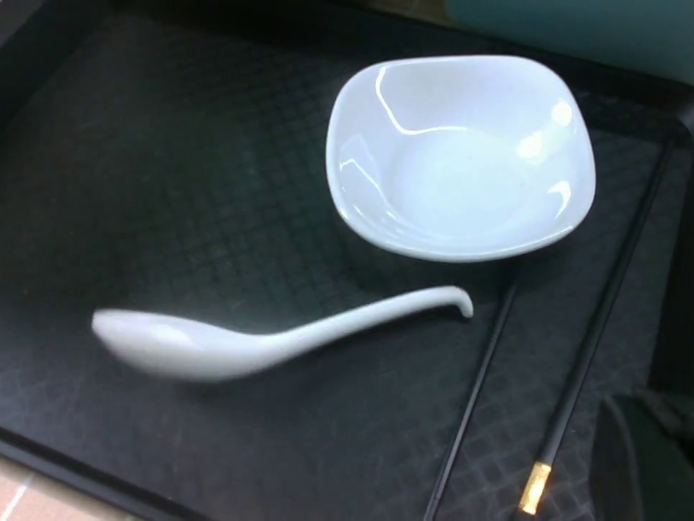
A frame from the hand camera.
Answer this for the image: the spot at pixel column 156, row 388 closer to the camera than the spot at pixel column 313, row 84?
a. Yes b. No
a
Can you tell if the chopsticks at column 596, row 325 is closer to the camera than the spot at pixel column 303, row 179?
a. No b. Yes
b
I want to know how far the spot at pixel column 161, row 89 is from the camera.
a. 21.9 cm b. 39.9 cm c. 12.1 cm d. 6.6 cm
b
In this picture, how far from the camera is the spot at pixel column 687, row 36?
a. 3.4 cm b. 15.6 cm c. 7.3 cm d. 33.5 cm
d
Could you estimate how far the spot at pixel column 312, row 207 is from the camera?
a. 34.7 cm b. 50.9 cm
a
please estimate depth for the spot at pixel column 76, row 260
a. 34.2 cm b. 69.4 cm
a
